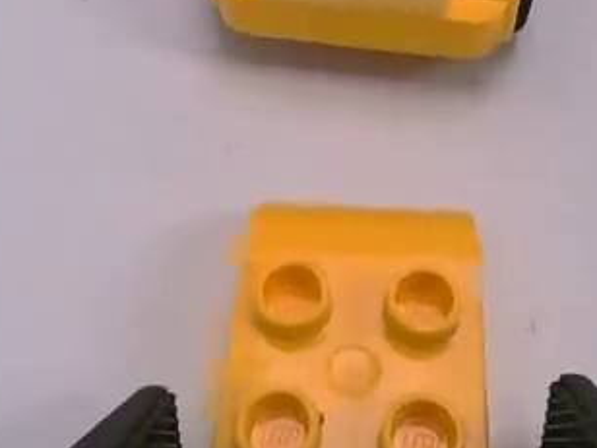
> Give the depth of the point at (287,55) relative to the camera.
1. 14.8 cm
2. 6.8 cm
1
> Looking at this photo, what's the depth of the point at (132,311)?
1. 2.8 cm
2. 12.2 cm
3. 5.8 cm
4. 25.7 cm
2
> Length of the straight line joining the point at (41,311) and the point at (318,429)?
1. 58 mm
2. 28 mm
1
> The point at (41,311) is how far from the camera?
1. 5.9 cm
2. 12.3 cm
2
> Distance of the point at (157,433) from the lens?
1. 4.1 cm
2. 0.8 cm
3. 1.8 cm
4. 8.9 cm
4
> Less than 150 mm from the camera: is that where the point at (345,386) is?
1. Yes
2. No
1
